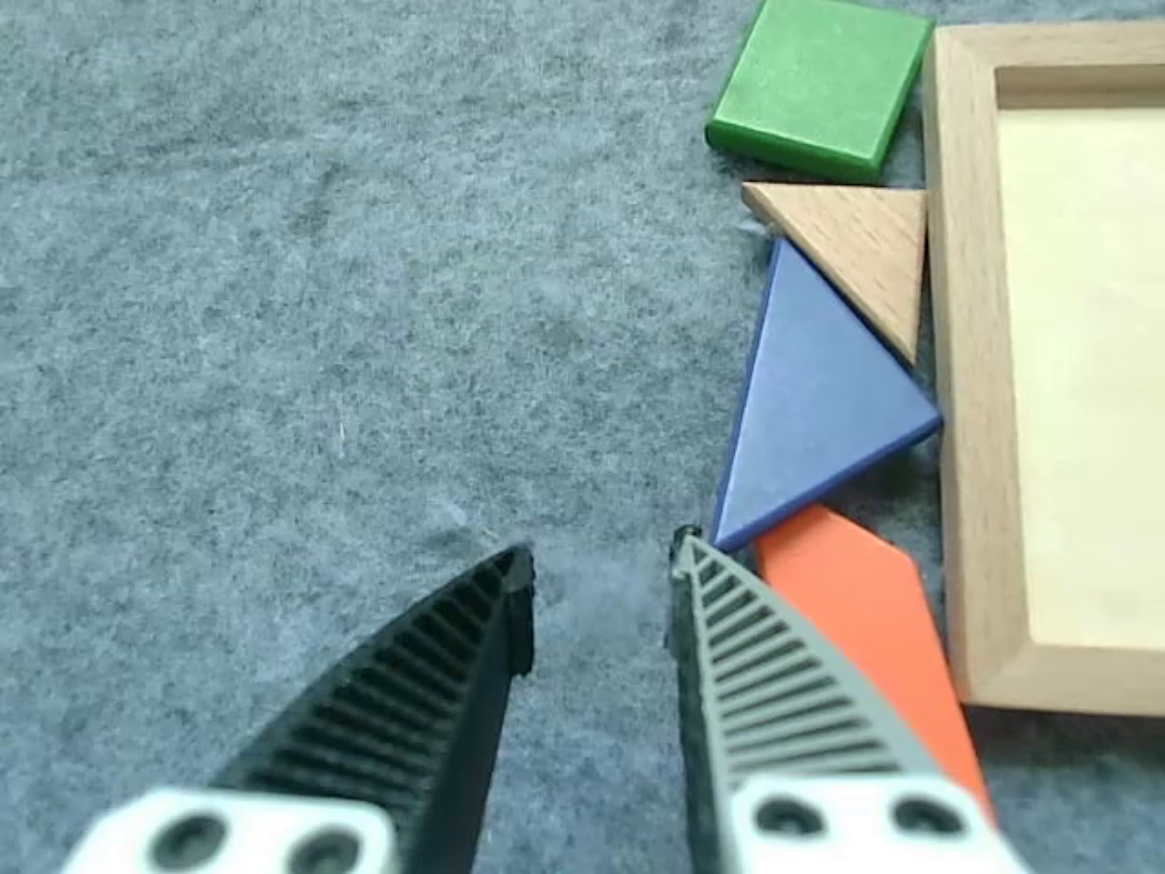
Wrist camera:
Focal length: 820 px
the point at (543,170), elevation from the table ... 0.0 inches
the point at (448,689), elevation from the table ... 2.2 inches
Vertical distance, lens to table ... 6.1 inches
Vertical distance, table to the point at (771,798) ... 2.9 inches
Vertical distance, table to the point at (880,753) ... 2.5 inches
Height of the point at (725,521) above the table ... 0.7 inches
